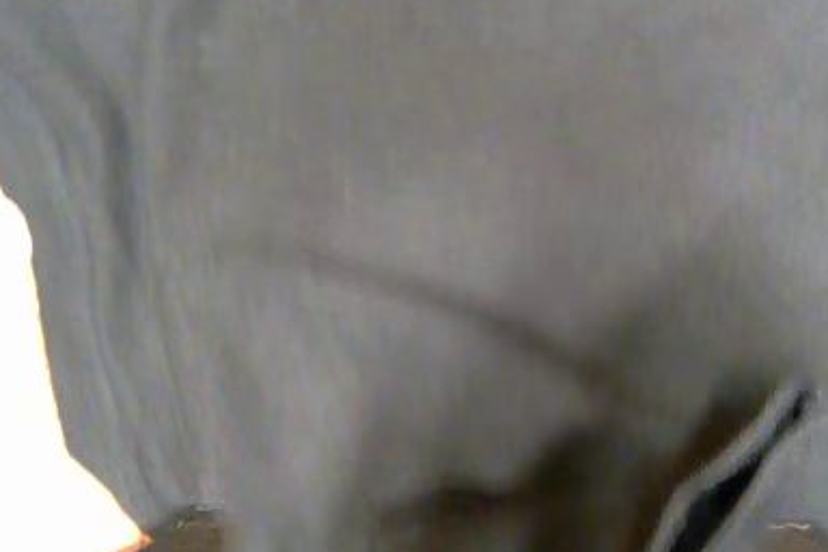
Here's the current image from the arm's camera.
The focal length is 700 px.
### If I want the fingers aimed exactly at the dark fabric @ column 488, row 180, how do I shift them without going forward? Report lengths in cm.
0.4 cm to the left, then 1.0 cm up

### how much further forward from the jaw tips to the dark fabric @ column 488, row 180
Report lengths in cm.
13.6 cm

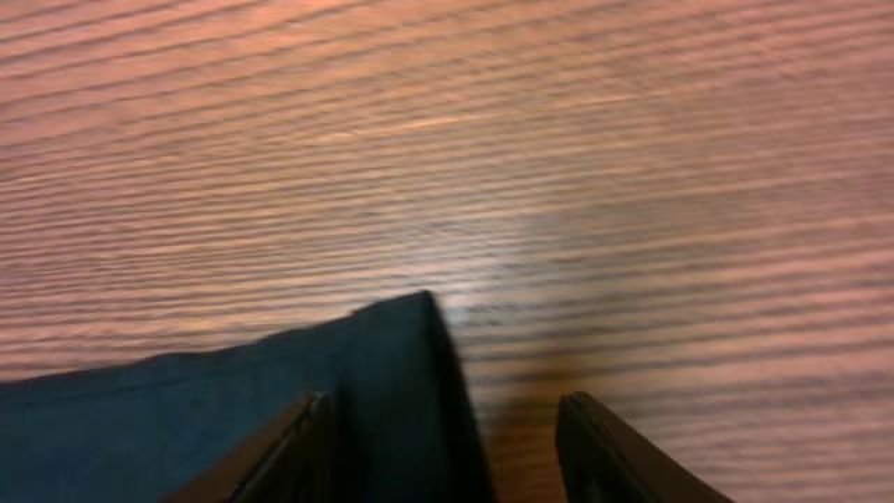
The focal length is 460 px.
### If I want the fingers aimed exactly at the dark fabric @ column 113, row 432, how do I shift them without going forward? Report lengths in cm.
9.0 cm to the left, then 2.6 cm down

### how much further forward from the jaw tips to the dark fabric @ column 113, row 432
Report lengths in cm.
1.9 cm

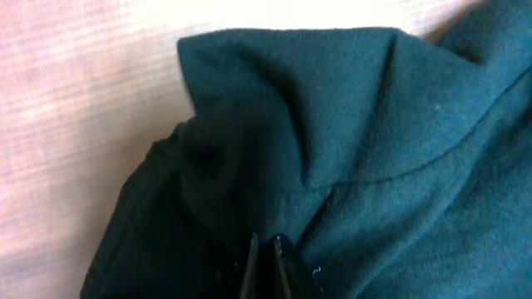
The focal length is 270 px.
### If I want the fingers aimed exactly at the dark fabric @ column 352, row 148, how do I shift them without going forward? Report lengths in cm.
3.4 cm to the right, then 2.8 cm up

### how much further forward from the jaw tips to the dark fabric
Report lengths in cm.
2.3 cm

